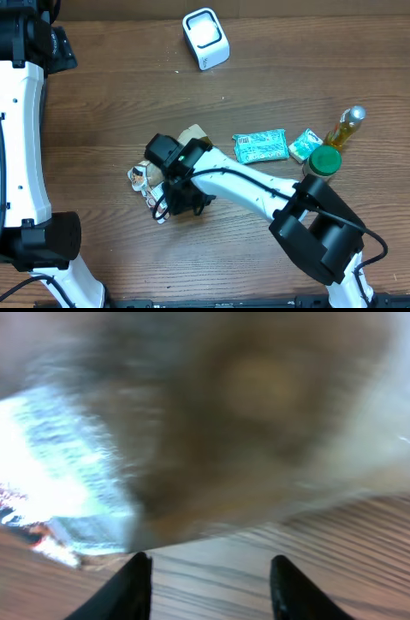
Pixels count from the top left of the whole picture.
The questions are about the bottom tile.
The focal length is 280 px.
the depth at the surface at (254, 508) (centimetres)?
Estimated at 10.7 centimetres.
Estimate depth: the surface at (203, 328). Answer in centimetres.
It's roughly 8.5 centimetres from the lens.
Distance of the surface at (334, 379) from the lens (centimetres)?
The surface at (334, 379) sits about 8.3 centimetres away.
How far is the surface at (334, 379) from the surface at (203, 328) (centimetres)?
My estimate is 4.2 centimetres.
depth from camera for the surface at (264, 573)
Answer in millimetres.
121 millimetres or so.
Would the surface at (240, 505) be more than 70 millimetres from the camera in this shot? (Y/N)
Y.
